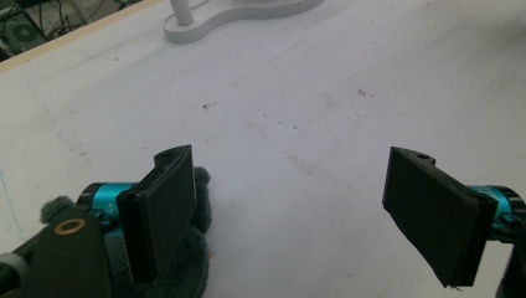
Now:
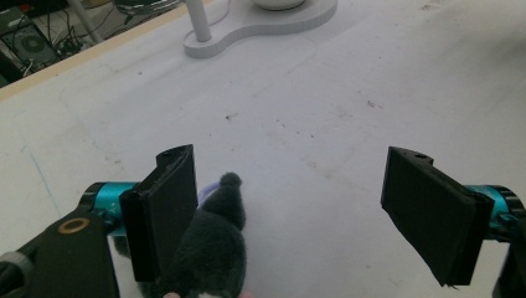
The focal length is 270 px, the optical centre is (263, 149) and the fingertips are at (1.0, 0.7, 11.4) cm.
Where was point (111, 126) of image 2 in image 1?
[79, 115]
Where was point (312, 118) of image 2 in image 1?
[296, 108]
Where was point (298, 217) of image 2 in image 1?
[273, 218]
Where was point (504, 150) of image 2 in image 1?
[505, 144]
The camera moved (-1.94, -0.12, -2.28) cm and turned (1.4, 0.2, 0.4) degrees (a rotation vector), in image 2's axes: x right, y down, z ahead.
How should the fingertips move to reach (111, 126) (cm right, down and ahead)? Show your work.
Match in image 1: (79, 115)
Lens distortion: small
Corrected for the turn = (79, 115) rotated by (-1.4, -0.2, -0.4) degrees = (78, 123)
Disparity in x = 78 - 111 = -33 px
Pixels from centre = 78 - 263 = -185 px
Depth = (focal length * move right - pixels from centre * move ahead) / disparity = (270 * (-1.94) - (-185) * (-2.28)) / (-33) = (-523.8 - 421.8) / (-33) = -945.6 / (-33) = 28.7 cm
Right of the camera ~ -16.3 cm
Down from the camera ~ -2.5 cm
From the fingertips = (right, down, depth) - fingertips = (-16.3, -2.5, 28.7) - (1.0, 0.7, 11.4) = (-17.3, -3.2, 17.3) cm
Between the fingers? no
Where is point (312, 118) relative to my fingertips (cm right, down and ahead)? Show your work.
Match in image 1: (296, 108)
Lens distortion: small
Corrected for the turn = (296, 108) rotated by (-1.4, -0.2, -0.4) degrees = (295, 115)
Disparity in x = 295 - 312 = -17 px
Pixels from centre = 295 - 263 = 32 px
Depth = (focal length * move right - pixels from centre * move ahead) / disparity = (270 * (-1.94) - 32 * (-2.28)) / (-17) = (-523.8 - (-72.96)) / (-17) = -450.84 / (-17) = 26.5 cm
Right of the camera = (x - centre x) * depth / focal length = (312 - 263) * 26.5 / 270 = 4.8 cm
Down from the camera = (y - centre y) * depth / focal length = (118 - 149) * 26.5 / 270 = -3.0 cm
From the fingertips = (right, down, depth) - fingertips = (4.8, -3.0, 26.5) - (1.0, 0.7, 11.4) = (3.8, -3.7, 15.1) cm
Between the fingers? no
